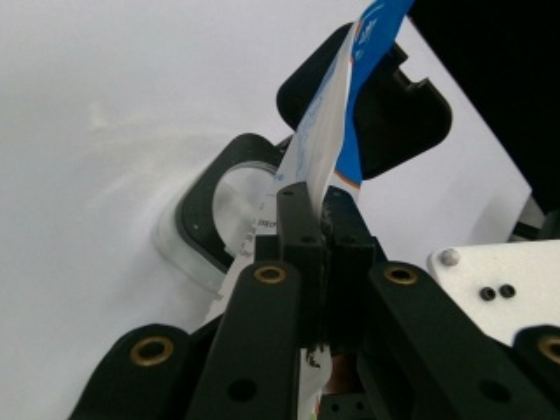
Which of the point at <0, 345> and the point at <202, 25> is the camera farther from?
point at <202, 25>
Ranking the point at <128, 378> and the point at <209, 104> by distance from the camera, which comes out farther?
point at <209, 104>
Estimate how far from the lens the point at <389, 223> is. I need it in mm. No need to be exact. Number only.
364
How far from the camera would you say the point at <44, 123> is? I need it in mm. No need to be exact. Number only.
238
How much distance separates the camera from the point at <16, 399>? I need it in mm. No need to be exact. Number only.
201
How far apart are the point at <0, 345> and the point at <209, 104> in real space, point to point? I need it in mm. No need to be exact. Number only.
210
